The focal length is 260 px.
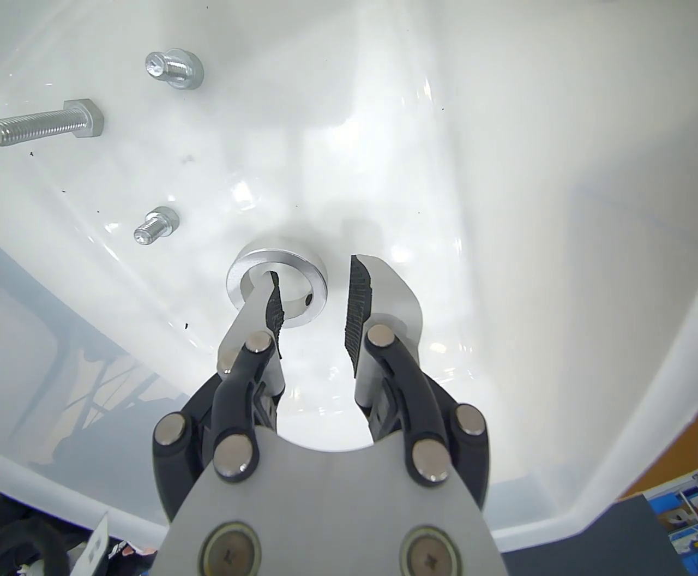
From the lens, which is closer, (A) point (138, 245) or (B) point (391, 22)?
(B) point (391, 22)

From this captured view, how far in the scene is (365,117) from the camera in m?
0.101

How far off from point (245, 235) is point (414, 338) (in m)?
0.092

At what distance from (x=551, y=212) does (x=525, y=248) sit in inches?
0.83

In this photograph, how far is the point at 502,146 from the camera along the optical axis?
107mm

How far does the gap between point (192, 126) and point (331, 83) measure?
0.189 ft

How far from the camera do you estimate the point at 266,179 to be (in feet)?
0.374

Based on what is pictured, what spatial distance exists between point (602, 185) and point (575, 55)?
0.059 metres

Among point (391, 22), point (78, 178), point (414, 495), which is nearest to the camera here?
point (414, 495)

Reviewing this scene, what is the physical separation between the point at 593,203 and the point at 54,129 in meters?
0.228

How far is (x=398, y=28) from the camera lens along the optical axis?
8.5 cm

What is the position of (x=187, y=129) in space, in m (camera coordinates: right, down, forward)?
(-0.060, -0.062, 0.102)

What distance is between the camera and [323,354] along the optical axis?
0.601 feet

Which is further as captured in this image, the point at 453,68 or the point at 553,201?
the point at 553,201

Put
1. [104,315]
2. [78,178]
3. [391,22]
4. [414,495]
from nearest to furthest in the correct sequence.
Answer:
1. [414,495]
2. [391,22]
3. [78,178]
4. [104,315]

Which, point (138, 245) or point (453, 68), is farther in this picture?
point (138, 245)

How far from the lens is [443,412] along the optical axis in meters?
0.073

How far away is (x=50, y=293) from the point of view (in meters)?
0.150

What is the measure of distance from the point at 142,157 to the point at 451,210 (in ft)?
0.457

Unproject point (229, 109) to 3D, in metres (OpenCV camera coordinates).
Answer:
(-0.042, -0.067, 0.098)

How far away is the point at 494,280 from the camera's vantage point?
0.484ft

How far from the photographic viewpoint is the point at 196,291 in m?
0.150

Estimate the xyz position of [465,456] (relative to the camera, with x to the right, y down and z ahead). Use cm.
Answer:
(3.1, 4.3, 6.2)
